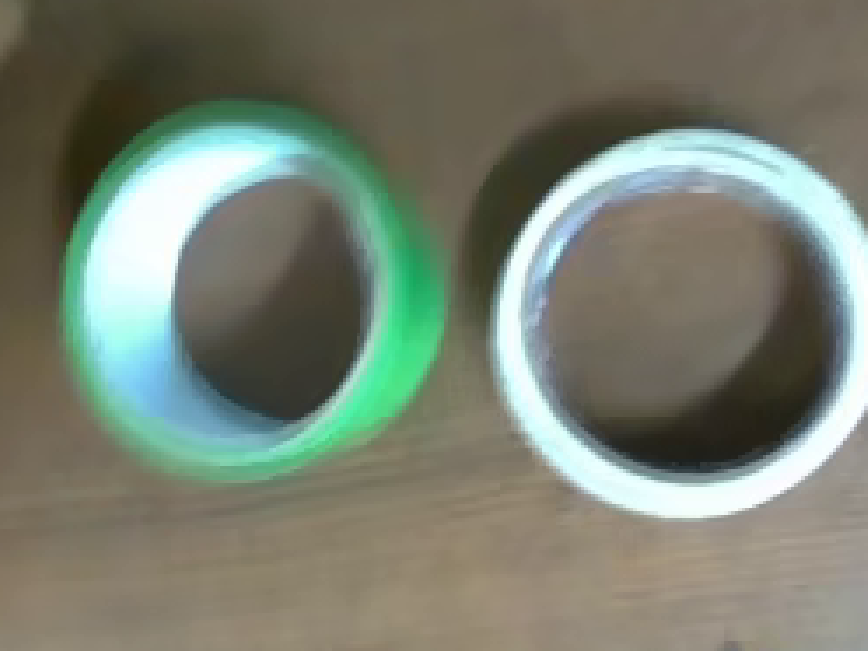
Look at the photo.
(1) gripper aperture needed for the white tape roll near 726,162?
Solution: 3.6 inches.
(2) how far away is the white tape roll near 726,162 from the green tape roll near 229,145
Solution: 4.9 inches.
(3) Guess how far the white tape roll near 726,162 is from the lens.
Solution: 11.0 inches.
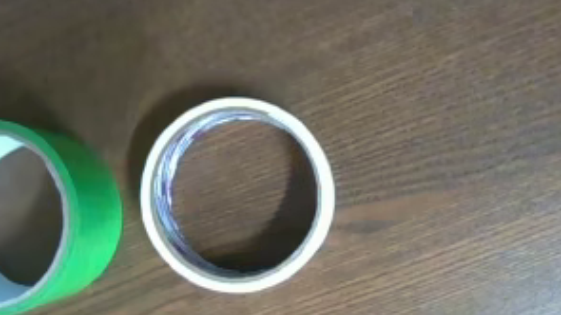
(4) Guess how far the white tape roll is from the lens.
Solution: 11.5 inches.
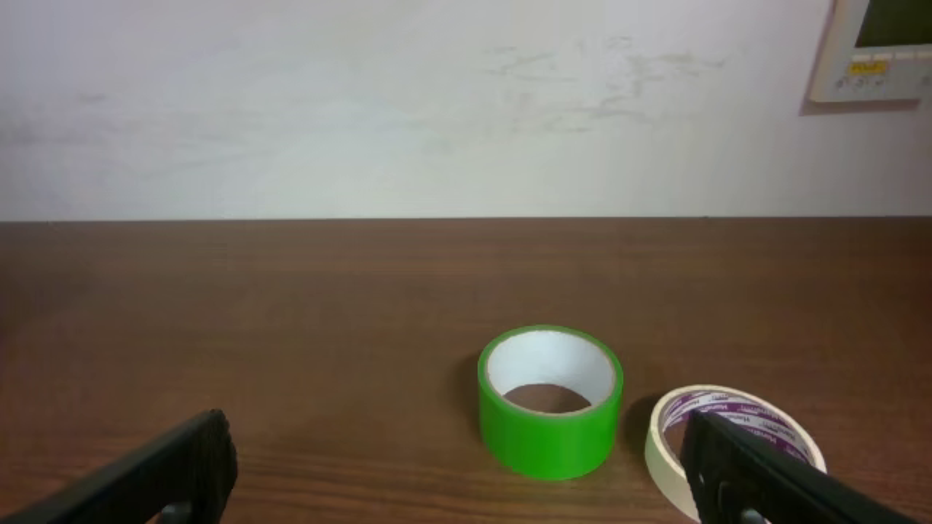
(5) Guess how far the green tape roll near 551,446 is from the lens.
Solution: 10.6 inches.
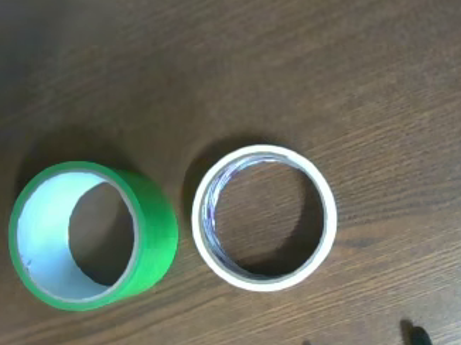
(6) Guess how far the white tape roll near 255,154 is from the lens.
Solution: 11.4 inches.
